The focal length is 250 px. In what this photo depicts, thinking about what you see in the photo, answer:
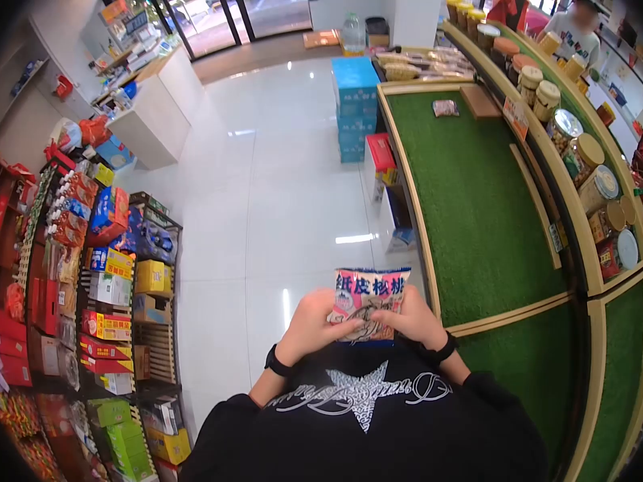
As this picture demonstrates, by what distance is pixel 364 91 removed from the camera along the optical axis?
112.8cm

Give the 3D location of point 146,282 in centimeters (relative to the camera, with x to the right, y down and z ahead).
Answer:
(-109.4, 26.3, 124.1)

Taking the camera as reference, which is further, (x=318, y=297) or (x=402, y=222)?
(x=402, y=222)

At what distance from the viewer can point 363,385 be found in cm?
26.6

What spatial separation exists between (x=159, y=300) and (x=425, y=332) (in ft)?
5.234

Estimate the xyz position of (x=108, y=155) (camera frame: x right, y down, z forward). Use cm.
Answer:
(-241.4, -93.5, 186.3)

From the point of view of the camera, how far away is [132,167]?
202.9 centimetres

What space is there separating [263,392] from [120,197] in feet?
4.597

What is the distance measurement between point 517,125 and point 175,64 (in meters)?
2.658

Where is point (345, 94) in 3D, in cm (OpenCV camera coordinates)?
(12.3, -78.6, 115.3)

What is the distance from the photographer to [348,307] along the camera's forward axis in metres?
0.296

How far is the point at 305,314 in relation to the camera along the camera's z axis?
0.326m

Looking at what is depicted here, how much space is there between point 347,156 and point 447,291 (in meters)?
1.172

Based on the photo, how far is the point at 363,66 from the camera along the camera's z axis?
45.36 inches

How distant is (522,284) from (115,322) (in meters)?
1.860

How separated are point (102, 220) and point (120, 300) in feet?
1.473

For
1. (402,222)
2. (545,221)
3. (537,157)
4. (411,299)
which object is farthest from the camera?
(402,222)

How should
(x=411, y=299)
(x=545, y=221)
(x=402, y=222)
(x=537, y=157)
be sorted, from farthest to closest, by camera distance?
(x=402, y=222)
(x=545, y=221)
(x=537, y=157)
(x=411, y=299)

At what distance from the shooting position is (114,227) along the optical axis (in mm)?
1005

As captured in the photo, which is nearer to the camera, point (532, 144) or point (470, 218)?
point (532, 144)

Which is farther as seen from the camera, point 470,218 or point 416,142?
point 416,142

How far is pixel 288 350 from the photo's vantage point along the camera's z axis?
12.59 inches

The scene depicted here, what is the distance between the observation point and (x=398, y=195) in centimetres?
116.8
